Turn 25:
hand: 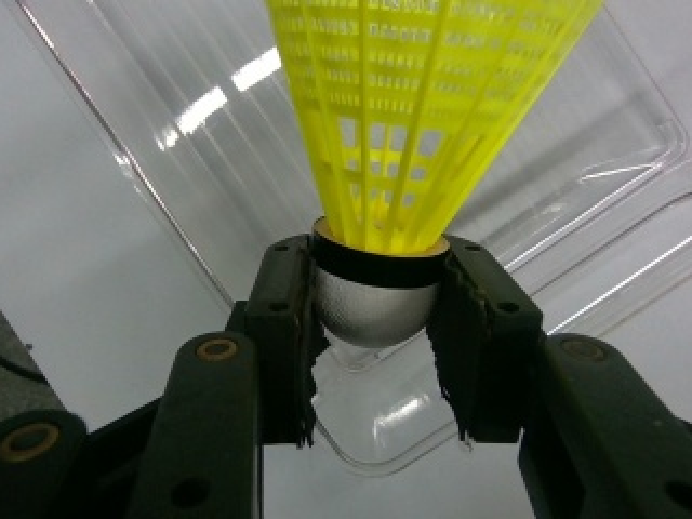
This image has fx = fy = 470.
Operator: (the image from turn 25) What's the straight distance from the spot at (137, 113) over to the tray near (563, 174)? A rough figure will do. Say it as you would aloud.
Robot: Sixteen centimetres.
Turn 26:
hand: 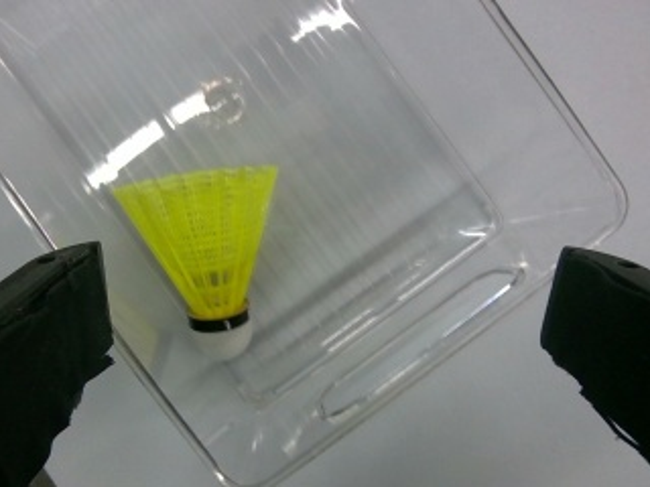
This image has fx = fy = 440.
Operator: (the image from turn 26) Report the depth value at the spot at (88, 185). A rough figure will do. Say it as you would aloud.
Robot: Twenty centimetres.
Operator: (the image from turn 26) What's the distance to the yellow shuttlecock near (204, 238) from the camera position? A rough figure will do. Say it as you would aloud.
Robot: Eighteen centimetres.
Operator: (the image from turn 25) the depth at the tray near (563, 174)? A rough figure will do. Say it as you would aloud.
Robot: Eighteen centimetres.
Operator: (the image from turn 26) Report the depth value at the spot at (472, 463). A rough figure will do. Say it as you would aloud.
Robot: Twenty-two centimetres.
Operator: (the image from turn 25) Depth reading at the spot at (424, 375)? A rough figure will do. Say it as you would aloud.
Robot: Eighteen centimetres.
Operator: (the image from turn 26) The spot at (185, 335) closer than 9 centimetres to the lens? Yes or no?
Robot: No.
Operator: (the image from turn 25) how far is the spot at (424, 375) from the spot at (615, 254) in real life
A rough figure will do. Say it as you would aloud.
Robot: Eight centimetres.
